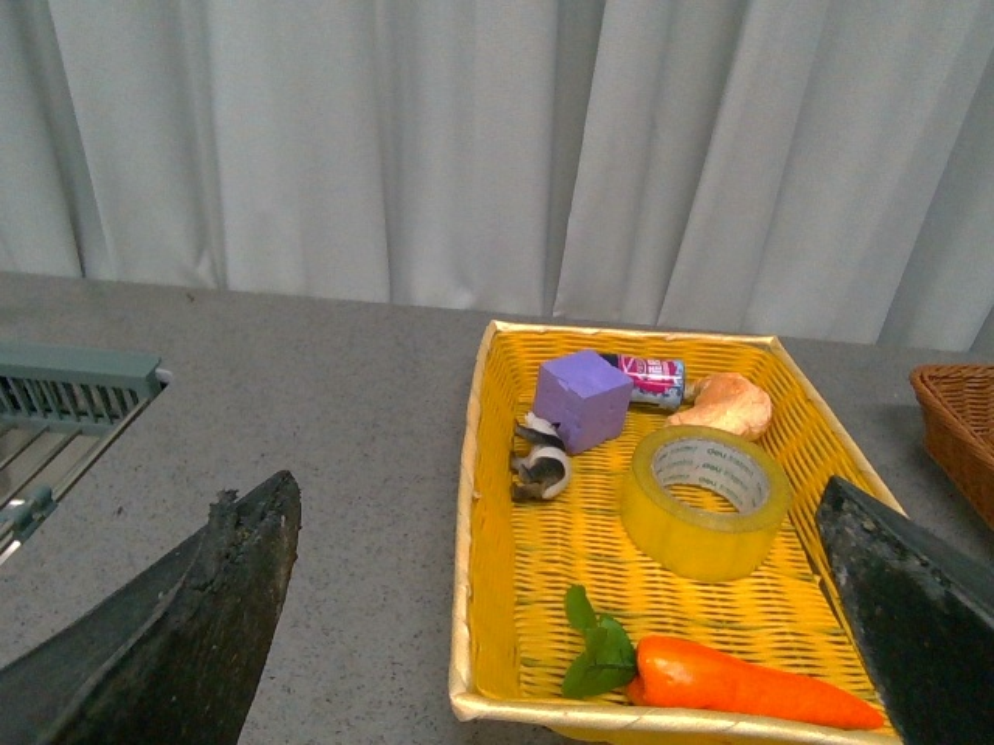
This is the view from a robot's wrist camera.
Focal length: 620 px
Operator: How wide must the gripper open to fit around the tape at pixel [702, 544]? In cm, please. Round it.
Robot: 10 centimeters.
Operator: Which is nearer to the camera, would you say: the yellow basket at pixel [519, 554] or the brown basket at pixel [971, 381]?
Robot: The yellow basket.
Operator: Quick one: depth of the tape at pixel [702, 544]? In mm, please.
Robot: 402 millimeters.
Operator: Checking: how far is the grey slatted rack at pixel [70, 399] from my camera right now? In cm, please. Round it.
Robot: 62 centimeters.
